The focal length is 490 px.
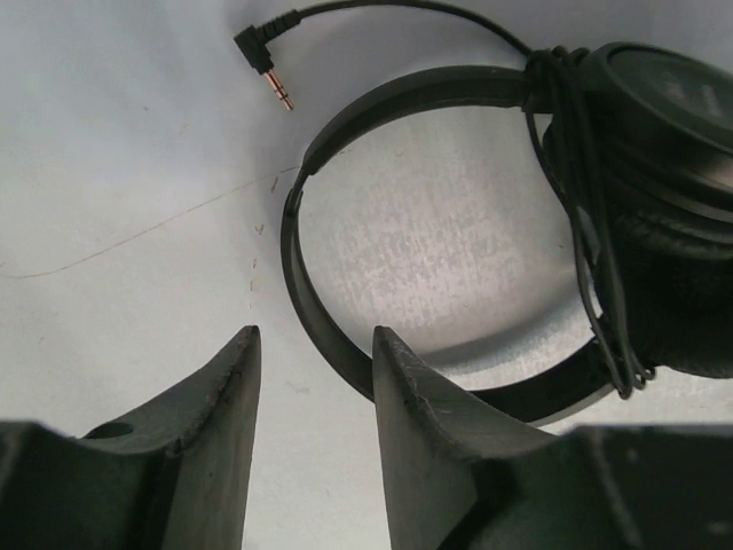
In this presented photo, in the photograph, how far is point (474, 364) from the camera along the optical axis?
24.4cm

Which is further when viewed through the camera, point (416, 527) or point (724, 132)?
point (724, 132)

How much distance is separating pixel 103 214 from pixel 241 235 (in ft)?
0.17

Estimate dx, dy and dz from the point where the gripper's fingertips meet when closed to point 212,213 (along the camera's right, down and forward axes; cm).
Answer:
(-4.4, -4.2, 3.6)

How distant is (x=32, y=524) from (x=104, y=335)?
0.642ft

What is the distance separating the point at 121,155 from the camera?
0.553 ft

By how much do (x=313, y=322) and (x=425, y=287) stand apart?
0.168 ft

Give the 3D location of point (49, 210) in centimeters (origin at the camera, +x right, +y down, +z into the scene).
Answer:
(-11.9, -2.4, 17.5)

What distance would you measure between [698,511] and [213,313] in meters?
0.20

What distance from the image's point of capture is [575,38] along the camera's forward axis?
170 millimetres

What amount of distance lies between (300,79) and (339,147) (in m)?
0.03

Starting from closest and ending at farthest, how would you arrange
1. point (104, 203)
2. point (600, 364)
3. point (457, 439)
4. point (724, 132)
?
point (457, 439), point (724, 132), point (104, 203), point (600, 364)

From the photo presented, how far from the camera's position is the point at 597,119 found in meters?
0.14

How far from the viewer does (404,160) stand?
0.605 ft

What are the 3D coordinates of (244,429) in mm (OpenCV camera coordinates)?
(-27, 34, 108)

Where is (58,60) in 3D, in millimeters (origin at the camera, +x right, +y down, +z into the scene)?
(-99, -69, 150)

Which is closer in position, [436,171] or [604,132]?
[604,132]

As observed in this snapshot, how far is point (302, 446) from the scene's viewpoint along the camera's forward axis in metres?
0.26

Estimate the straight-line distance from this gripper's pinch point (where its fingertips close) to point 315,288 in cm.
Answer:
6.2

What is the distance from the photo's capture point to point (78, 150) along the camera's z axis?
0.543 ft

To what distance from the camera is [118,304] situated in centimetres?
20.0

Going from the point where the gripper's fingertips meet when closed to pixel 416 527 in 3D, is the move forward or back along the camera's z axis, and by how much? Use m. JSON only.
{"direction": "back", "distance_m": 0.070}

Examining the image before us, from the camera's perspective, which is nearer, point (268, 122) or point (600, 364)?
point (268, 122)

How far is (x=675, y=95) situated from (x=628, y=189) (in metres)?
0.03

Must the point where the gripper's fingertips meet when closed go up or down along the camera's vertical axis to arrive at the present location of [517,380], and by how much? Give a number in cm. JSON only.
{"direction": "down", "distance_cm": 3.5}

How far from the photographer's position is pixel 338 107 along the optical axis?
171 mm

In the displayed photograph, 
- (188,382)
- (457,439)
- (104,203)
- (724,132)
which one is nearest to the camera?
(457,439)
